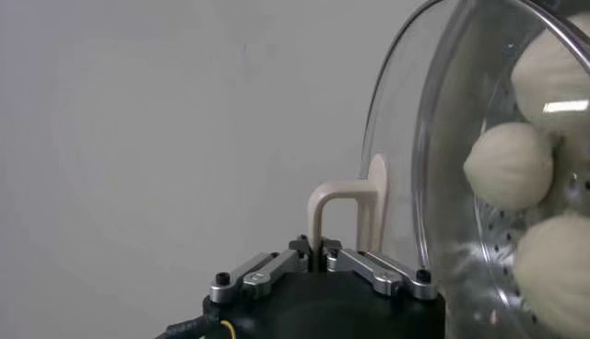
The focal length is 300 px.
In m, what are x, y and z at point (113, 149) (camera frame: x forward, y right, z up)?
(0.542, -0.332, 0.041)

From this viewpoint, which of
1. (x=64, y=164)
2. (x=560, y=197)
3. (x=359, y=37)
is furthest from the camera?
(x=64, y=164)

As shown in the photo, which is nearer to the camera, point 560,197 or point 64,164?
point 560,197

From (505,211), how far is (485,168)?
0.067 metres

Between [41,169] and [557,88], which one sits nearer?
[557,88]

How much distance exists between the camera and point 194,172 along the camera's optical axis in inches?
21.08

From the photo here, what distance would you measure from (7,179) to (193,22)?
448 millimetres

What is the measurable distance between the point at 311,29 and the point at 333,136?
182mm

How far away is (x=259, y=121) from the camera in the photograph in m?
0.521

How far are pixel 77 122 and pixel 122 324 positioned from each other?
386 mm

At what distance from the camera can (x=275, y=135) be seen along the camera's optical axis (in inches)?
20.54

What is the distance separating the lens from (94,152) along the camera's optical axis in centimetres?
54.4

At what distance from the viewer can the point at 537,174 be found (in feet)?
0.771

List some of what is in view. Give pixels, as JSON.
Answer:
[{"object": "clear glass cover", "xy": [406, 148]}]

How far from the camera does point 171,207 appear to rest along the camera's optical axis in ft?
1.785

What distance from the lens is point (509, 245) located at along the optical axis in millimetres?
286

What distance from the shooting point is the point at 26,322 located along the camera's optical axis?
1.883 ft

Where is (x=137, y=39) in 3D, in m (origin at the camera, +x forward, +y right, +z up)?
(0.522, -0.278, 0.231)
